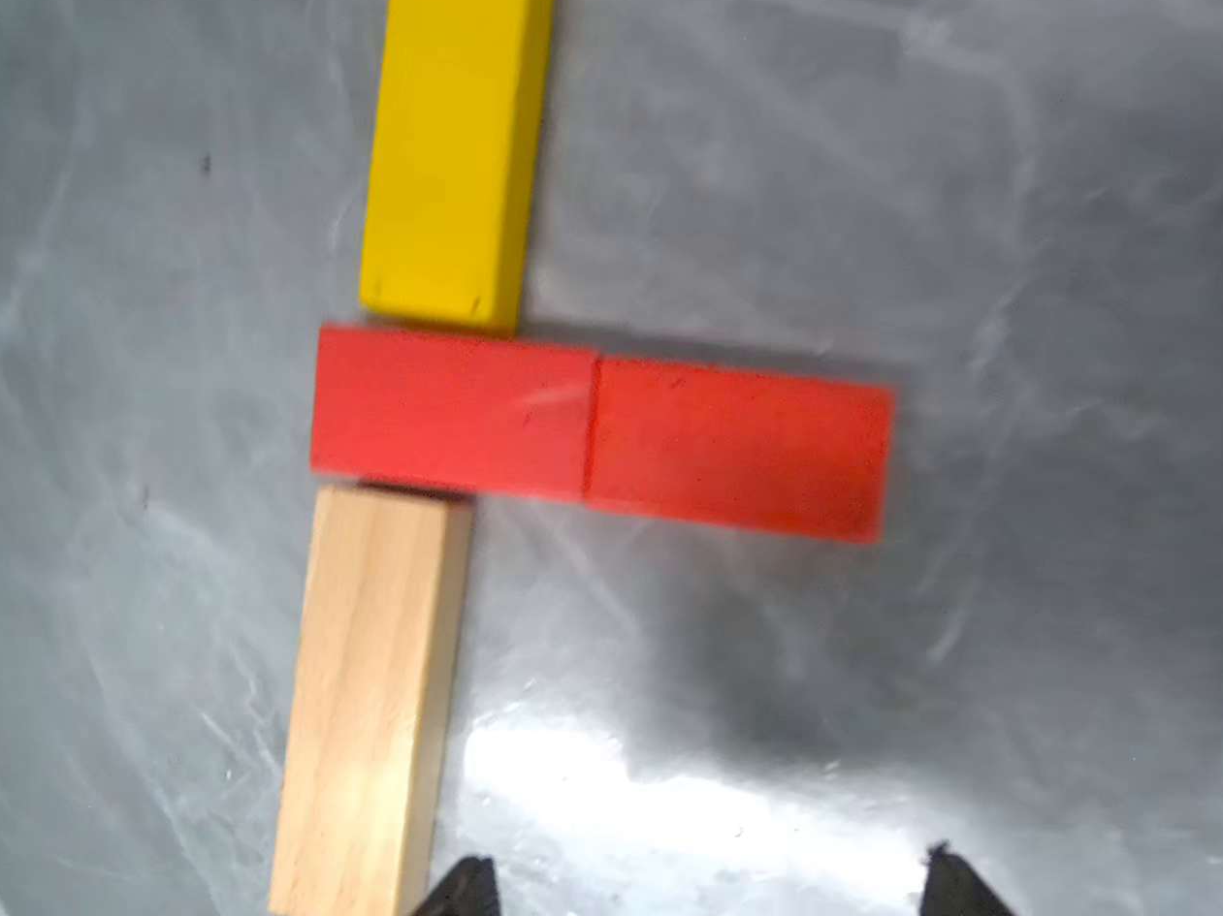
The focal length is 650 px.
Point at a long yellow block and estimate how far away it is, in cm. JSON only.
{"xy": [453, 135], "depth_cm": 13.5}
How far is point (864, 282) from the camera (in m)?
0.14
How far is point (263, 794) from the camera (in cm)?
15.8
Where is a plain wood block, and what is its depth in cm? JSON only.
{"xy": [368, 709], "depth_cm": 14.0}
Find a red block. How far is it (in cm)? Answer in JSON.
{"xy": [453, 415], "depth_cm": 13.6}
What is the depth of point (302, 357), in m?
0.15
